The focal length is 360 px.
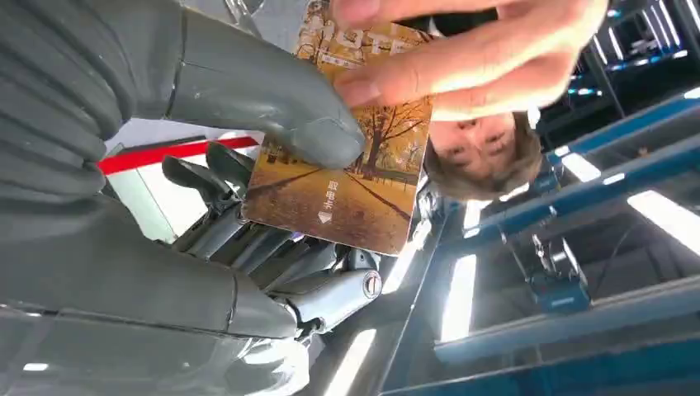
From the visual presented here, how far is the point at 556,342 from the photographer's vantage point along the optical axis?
2043mm

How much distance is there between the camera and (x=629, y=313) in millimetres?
1844

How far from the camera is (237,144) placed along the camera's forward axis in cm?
140.6

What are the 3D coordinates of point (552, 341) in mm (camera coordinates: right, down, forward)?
(1175, 823, 2058)

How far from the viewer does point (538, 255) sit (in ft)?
6.50

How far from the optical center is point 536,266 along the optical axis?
1.97 meters

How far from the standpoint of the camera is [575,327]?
6.459 ft

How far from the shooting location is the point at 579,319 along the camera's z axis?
6.374 feet

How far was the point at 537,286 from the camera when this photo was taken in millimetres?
1944

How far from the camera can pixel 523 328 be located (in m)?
2.08
